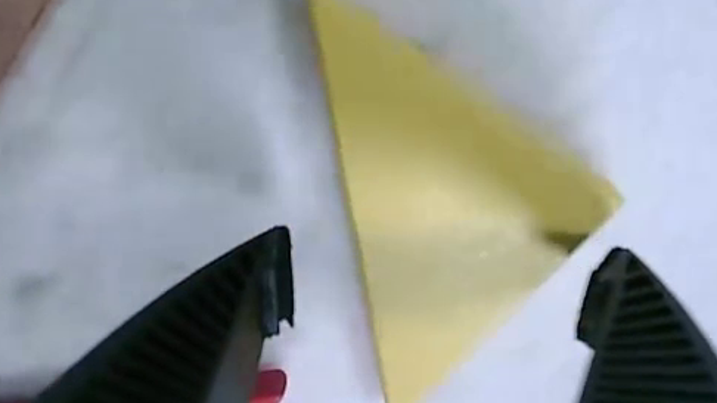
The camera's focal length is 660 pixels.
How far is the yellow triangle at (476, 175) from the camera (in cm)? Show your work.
Physical size ≈ 4.5 cm
Edges: (346, 202), (577, 155)
Size in the image = √((577 − 346)² + (202 − 155)²) = 236 px
Depth = focal length × physical size / size in the image = 660 × 4.5 / 236 = 12.6 cm
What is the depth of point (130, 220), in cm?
13.6
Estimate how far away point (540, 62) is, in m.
0.12
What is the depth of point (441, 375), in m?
0.15
